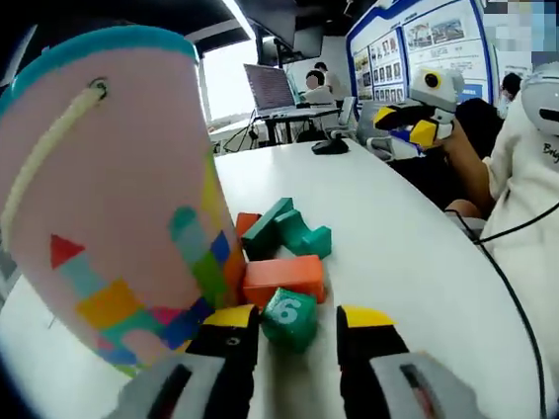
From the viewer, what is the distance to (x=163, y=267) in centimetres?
8.6

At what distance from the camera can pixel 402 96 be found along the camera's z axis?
188.7 centimetres

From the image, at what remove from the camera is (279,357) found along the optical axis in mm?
118

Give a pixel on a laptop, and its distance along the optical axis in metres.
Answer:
(269,91), 0.821 metres

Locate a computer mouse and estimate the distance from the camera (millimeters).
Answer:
[331, 147], 516 millimeters

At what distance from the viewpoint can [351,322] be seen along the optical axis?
0.258ft

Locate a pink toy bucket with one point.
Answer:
[112, 213]

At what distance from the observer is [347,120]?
215.4 centimetres

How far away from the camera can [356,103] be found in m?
3.597

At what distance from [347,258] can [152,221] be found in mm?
173

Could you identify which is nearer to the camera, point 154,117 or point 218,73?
point 154,117

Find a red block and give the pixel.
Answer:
(247, 223)

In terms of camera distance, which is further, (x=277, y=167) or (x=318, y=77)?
(x=318, y=77)

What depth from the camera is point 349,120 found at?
215.6 centimetres

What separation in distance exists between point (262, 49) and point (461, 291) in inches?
44.36

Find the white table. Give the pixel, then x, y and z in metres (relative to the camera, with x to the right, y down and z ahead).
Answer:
[398, 243], at (0.128, 0.036, 0.196)

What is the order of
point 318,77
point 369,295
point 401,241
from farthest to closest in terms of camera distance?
point 318,77 > point 401,241 > point 369,295

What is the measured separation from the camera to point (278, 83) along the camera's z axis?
881 millimetres

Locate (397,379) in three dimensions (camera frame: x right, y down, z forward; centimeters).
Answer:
(3.4, 5.0, 3.7)

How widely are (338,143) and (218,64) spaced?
459.2 centimetres

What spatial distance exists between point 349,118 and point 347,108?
130mm

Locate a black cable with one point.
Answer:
(509, 231)

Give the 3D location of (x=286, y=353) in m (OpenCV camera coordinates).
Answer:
(0.004, 0.100, 0.120)
